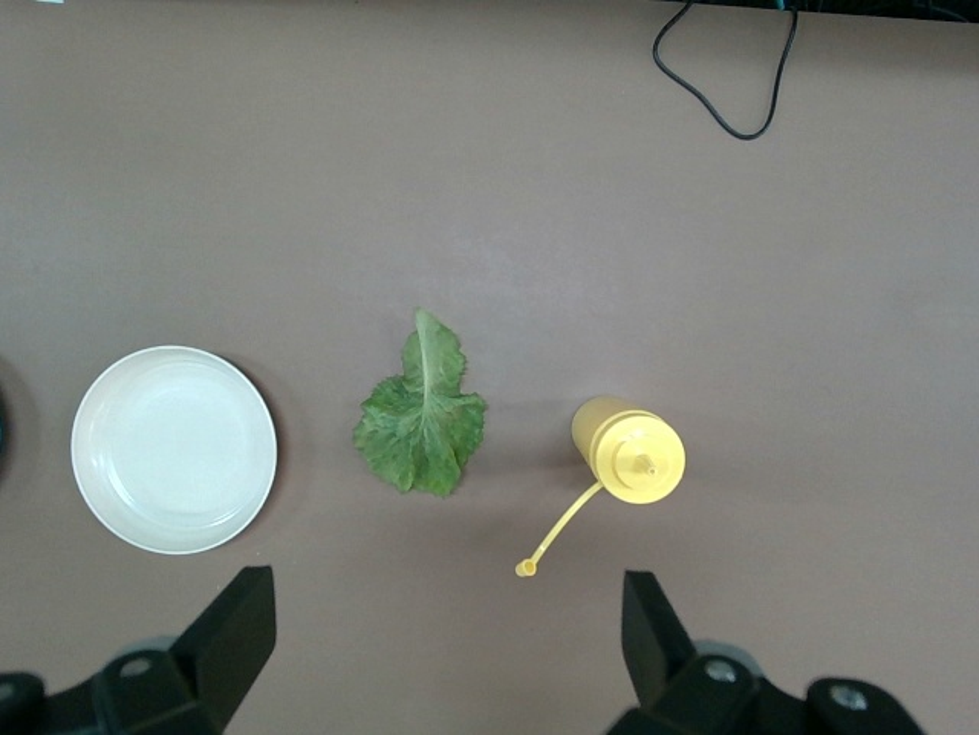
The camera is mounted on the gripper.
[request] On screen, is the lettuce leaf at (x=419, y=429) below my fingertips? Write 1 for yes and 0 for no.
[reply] 0
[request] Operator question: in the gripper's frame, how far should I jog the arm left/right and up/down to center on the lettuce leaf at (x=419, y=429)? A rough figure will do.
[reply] 5 cm to the left / 4 cm down
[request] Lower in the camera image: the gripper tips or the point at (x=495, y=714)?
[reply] the point at (x=495, y=714)
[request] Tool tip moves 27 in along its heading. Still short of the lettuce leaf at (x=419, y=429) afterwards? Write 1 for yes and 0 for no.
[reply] 0
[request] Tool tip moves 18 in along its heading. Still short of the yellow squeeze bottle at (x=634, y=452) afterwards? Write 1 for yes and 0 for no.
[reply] 0
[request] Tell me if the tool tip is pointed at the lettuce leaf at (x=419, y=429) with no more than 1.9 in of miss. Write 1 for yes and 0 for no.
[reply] 0
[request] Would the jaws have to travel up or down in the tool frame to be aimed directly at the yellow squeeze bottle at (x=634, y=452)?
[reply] down
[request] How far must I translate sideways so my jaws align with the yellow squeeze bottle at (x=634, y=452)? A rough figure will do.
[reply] 11 cm to the right
